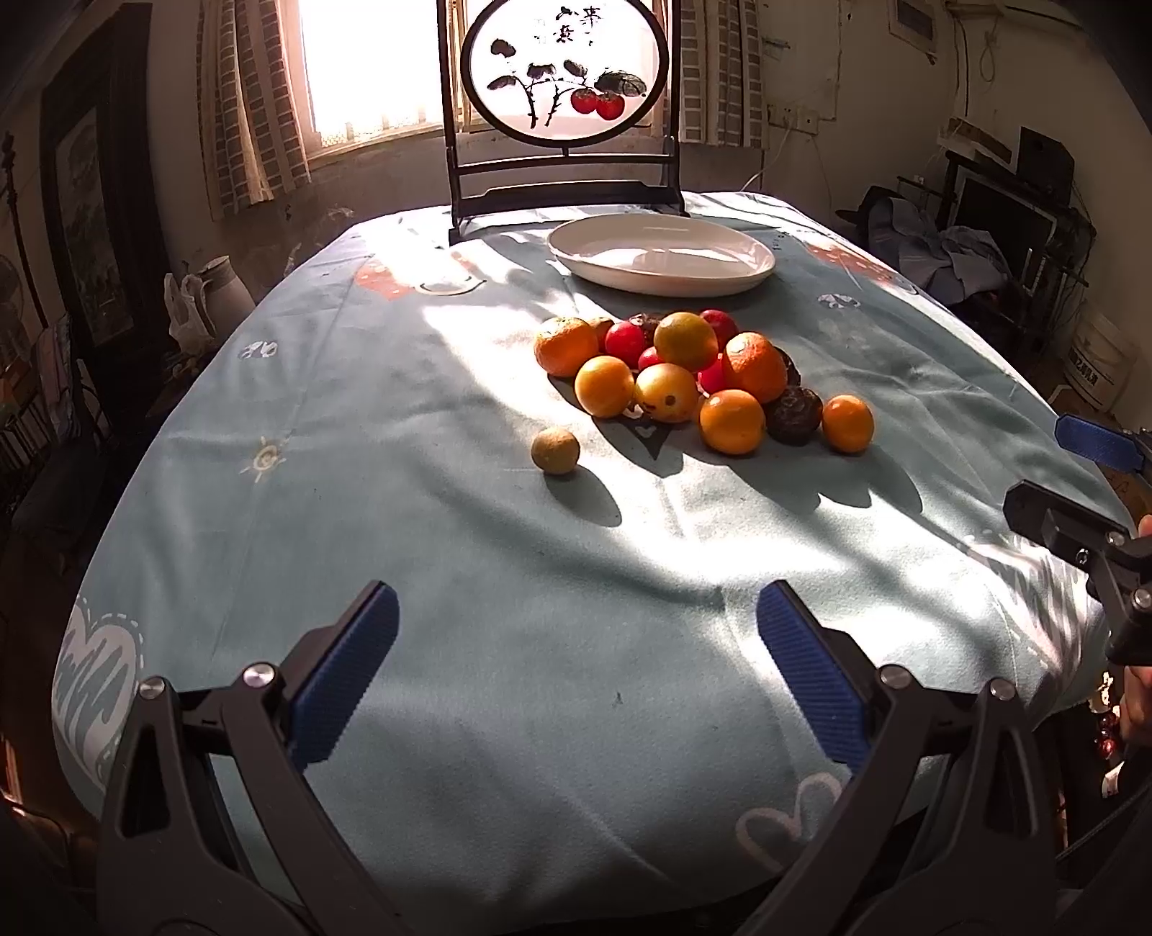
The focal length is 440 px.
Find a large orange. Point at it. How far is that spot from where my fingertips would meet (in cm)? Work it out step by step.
Where the fingertips would meet: at (575, 572), depth: about 13.1 cm
Large orange: at (566, 343), depth: about 29.2 cm
Ahead = object depth - fingertip depth = 29.2 - 13.1 = 16.1 cm
Right of the fingertips: about -0.6 cm
Down from the fingertips: about -11.2 cm
Distance = sqrt(ahead^2 + right^2 + down^2) = sqrt(16.1^2 + (-0.6)^2 + (-11.2)^2) = 19.6 cm
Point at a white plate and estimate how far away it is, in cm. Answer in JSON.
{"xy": [654, 255], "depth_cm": 48.1}
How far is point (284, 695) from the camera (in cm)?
6.1
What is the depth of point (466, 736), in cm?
13.8
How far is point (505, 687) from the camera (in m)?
0.155
